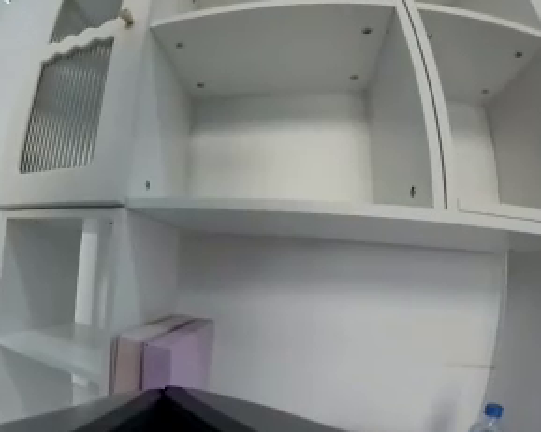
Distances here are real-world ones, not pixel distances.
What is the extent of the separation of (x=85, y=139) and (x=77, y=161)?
1.48 inches

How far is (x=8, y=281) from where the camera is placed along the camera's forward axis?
0.360 meters

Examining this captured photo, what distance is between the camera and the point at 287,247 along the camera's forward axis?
601mm

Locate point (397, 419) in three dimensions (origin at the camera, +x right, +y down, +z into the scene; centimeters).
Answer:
(29.4, 40.2, 51.7)

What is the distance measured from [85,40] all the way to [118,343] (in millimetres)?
524

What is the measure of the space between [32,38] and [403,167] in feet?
5.271

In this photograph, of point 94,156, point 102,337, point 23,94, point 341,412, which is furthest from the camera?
point 341,412

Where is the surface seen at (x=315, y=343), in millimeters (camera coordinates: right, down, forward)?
(101, 254, 563)

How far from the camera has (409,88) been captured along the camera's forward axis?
0.399m

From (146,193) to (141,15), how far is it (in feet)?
1.015

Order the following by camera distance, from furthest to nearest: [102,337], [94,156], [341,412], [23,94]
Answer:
[341,412] > [23,94] > [94,156] > [102,337]

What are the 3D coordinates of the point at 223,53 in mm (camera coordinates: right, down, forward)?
(-70, -302, 496)

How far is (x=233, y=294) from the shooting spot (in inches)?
23.30

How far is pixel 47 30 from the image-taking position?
1.409ft

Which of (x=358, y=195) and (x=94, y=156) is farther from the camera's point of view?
(x=358, y=195)

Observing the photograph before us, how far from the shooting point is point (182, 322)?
0.469m

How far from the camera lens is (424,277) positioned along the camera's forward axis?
571 mm

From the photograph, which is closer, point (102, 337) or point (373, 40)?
point (102, 337)

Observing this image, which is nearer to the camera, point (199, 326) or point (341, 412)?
point (199, 326)

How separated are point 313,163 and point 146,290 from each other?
0.409m

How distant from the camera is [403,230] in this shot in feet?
1.369

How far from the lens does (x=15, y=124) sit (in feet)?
1.265

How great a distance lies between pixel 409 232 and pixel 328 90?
0.350m
